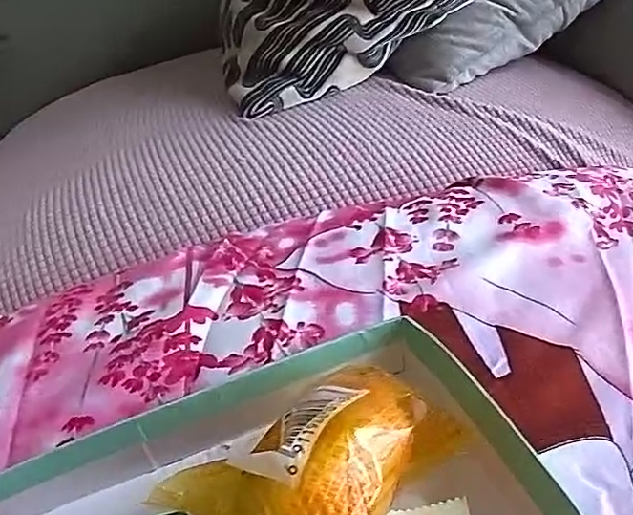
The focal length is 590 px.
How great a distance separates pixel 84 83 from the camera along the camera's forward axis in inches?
32.45

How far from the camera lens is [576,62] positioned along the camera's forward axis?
57.9 centimetres

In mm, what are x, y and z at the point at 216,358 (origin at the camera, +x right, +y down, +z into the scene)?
(-49, 49, 281)

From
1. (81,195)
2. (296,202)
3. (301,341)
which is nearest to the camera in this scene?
(301,341)

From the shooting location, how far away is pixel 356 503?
15.2 centimetres

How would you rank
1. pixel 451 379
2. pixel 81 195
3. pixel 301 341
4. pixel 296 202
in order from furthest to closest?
pixel 81 195
pixel 296 202
pixel 301 341
pixel 451 379

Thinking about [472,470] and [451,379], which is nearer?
[472,470]

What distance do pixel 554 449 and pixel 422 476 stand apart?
0.060m

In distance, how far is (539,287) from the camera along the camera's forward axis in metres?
0.303

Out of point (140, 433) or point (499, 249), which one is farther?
point (499, 249)

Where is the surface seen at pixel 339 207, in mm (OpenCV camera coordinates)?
(15, -34, 392)

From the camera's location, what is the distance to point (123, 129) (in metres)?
0.557

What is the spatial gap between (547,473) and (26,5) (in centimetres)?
95.0

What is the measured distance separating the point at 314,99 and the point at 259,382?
344 mm

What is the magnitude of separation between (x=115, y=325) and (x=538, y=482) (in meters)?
0.235

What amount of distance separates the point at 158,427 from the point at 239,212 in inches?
8.13

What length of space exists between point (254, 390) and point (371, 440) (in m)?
0.084

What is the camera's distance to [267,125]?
0.493 m

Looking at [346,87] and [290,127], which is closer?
[290,127]

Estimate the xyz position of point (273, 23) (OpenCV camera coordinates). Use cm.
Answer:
(-3.4, -21.7, 50.6)

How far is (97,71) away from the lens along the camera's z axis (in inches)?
32.35

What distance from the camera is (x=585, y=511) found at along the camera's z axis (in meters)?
0.191

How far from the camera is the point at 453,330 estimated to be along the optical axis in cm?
28.3
